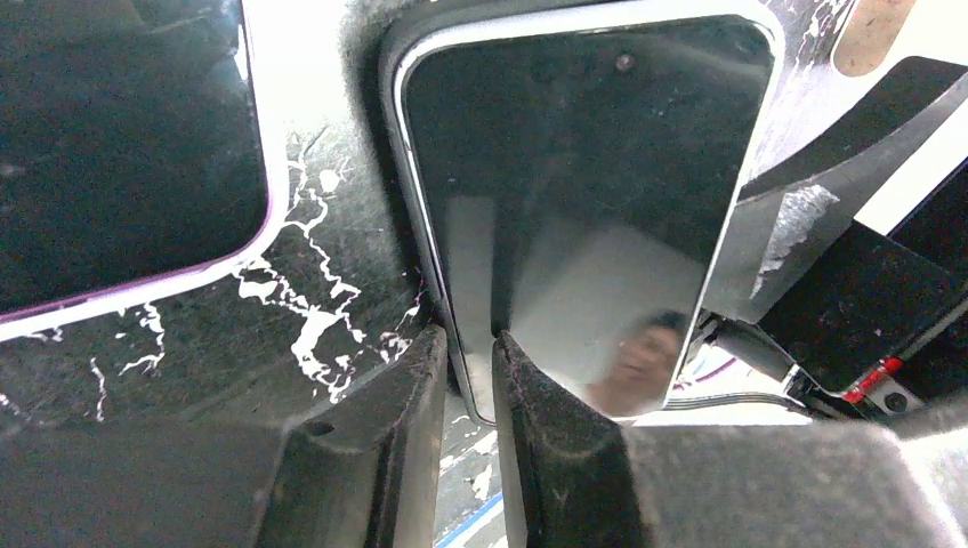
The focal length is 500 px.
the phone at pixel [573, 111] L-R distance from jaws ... Right by 0.02 meters.
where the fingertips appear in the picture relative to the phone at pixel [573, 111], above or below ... Below.
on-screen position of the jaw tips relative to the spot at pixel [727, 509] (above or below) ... Above.
